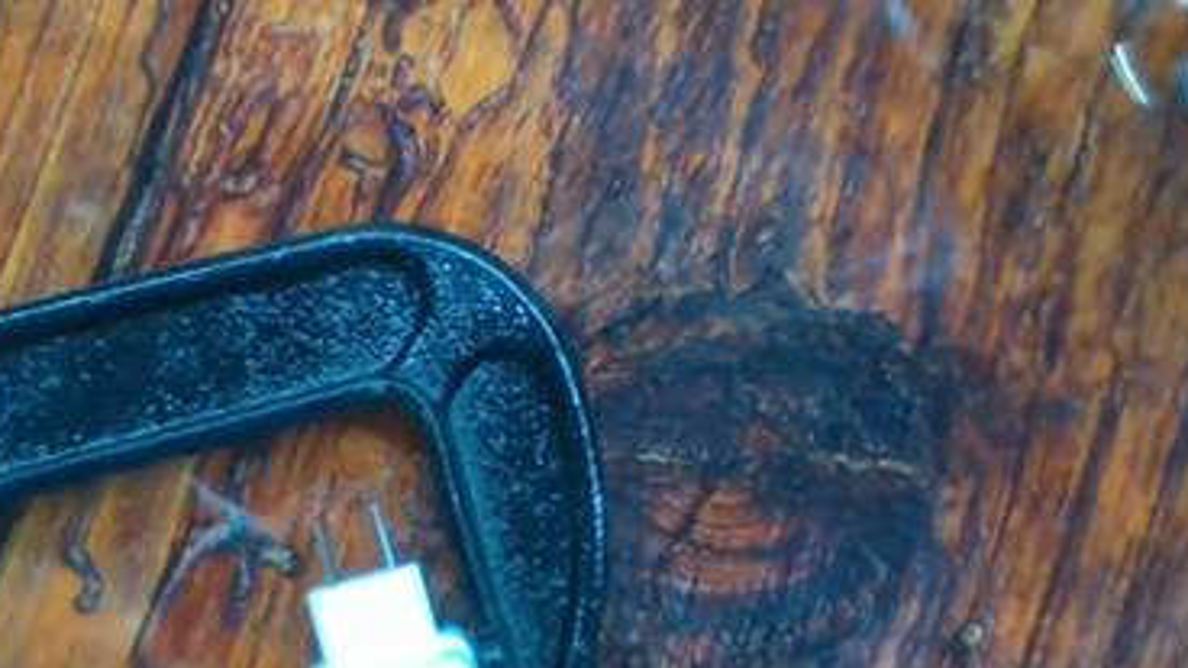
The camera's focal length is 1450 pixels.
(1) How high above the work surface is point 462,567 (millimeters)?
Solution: 17
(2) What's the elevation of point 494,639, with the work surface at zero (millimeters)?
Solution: 22
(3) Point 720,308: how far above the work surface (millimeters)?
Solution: 0
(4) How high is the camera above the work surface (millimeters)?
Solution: 365
